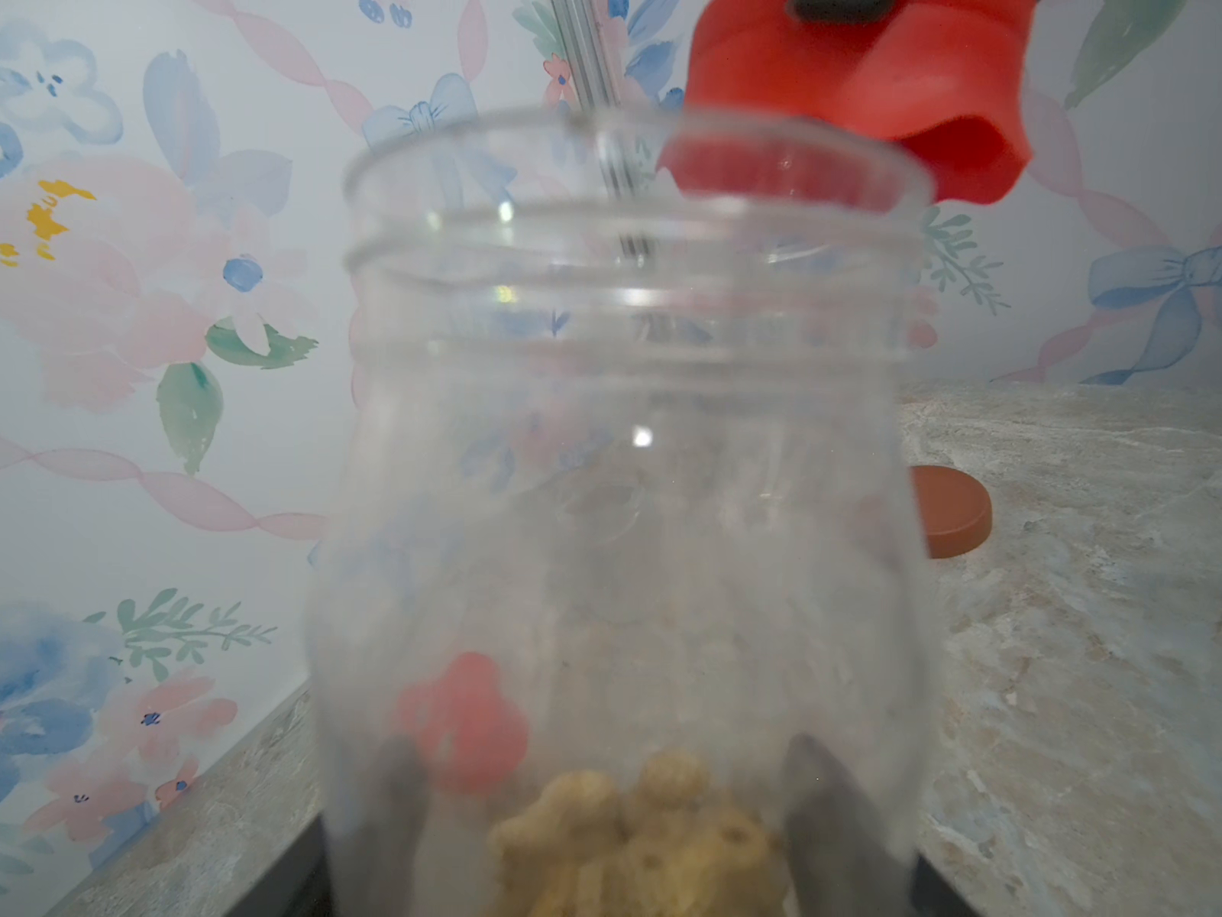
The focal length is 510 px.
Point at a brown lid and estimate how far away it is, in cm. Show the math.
Location: (955, 504)
Opposite edges: (946, 466), (965, 551)
Size in pixels = sqrt((965 - 946)**2 + (551 - 466)**2) = 87 px
Real size ~ 6.9 cm
Distance = focal length * real size / size in pixels = 510 * 6.9 / 87 = 40.4 cm
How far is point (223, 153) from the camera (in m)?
0.440
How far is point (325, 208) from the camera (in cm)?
49.9
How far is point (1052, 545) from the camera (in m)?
0.353
